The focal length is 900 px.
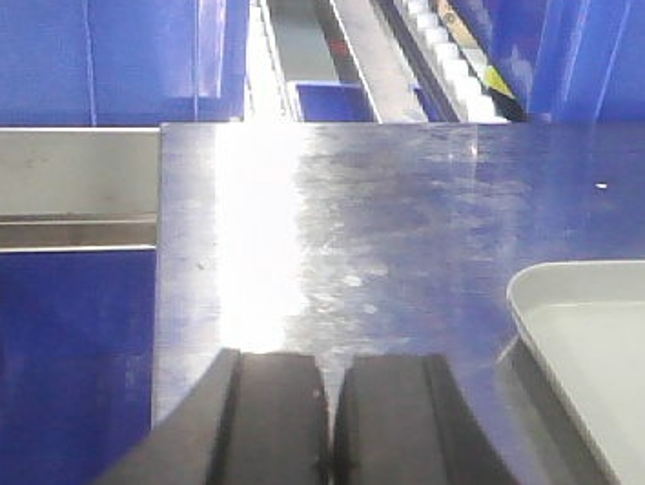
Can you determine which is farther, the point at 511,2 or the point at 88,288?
the point at 88,288

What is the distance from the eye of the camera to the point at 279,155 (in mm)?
542

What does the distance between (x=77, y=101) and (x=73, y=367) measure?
72.5 centimetres

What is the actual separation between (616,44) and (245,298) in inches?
13.71

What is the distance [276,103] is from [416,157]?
0.582ft

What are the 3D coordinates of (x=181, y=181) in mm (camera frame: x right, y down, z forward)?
(-79, -34, 501)

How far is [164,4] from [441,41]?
0.343 m

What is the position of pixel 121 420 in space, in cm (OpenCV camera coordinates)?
(-25.3, 22.3, 114.4)

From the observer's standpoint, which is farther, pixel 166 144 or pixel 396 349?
pixel 166 144

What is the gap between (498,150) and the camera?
57.6 centimetres

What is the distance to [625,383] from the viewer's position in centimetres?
35.5

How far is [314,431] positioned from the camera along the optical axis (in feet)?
0.331

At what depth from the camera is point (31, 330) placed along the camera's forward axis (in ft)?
3.939

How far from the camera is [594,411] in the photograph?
0.339 m

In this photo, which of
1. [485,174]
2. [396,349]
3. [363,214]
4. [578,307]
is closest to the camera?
[396,349]

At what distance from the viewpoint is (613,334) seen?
1.264ft

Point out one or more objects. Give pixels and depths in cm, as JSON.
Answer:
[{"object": "tray", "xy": [622, 352], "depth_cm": 37.3}]

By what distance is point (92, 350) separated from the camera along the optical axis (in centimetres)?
123.1
